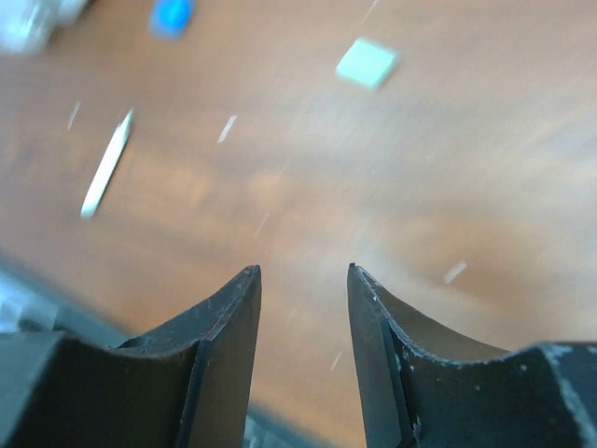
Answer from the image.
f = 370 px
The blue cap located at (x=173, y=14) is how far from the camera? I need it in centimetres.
31.6 centimetres
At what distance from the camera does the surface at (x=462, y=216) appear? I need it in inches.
9.0 inches
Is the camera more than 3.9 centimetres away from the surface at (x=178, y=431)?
Yes
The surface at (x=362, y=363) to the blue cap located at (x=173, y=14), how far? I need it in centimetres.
33.5 centimetres
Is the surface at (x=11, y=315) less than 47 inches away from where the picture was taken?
Yes
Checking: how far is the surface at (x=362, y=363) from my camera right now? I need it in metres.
0.107 metres
